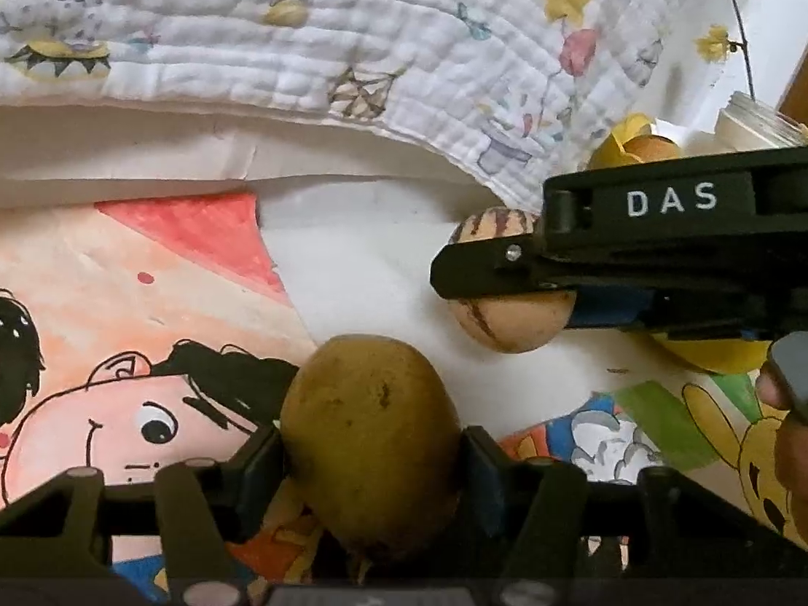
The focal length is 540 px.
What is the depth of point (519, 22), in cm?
20.9
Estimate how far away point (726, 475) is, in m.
0.24
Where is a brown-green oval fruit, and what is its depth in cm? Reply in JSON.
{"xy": [371, 429], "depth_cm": 14.1}
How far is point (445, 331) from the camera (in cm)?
25.8
